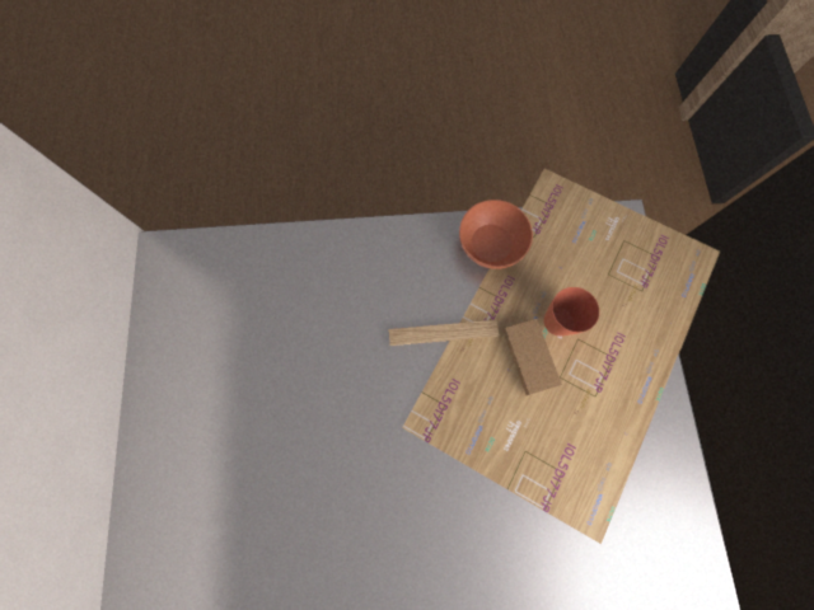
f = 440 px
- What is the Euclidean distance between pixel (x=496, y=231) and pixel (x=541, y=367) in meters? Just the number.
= 0.321
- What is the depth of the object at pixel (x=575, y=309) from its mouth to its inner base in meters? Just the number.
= 0.100
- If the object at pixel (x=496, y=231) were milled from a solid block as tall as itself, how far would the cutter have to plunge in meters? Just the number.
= 0.054
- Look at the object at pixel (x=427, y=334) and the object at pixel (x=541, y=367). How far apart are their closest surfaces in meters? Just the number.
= 0.010
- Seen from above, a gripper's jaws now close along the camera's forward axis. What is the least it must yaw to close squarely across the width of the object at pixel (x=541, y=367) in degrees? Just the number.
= 74
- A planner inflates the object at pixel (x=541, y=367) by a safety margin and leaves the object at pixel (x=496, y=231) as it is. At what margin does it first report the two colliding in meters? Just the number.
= 0.121
